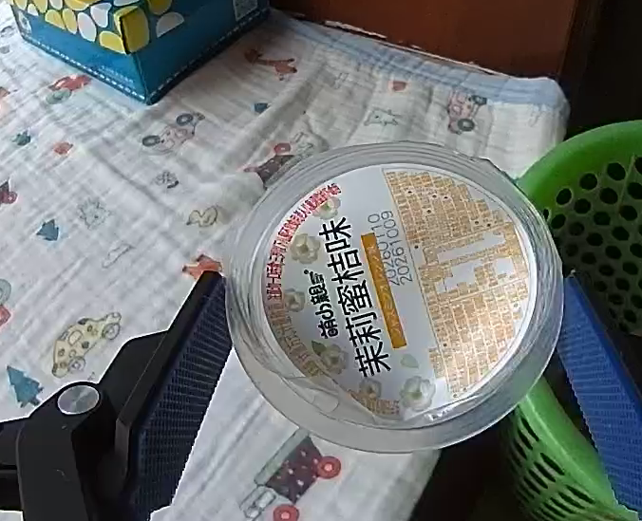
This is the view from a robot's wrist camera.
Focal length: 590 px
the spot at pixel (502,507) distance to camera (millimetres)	402
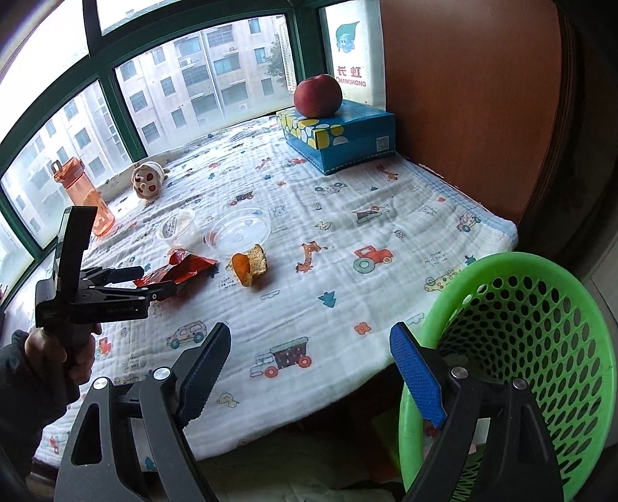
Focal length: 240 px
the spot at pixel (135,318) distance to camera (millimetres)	170
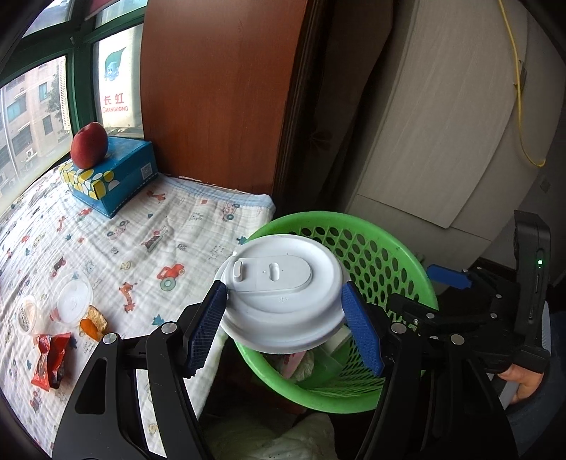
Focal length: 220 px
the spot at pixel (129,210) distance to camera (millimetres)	333
